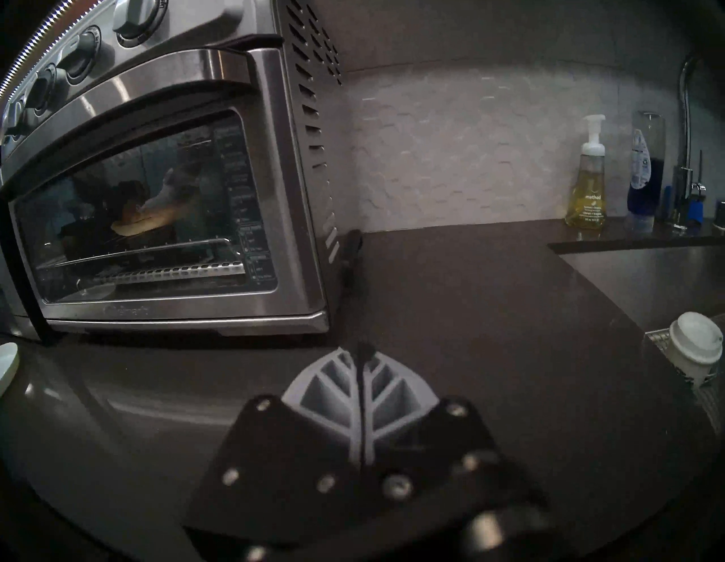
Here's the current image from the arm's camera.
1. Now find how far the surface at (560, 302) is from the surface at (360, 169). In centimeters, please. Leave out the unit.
40.3
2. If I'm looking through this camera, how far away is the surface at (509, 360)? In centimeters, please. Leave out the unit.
21.7
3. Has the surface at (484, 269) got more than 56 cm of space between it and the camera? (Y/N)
N
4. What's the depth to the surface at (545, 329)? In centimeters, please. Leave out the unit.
24.3
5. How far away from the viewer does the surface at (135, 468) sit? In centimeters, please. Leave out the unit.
15.6
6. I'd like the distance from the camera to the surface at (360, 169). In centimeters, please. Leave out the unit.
52.5
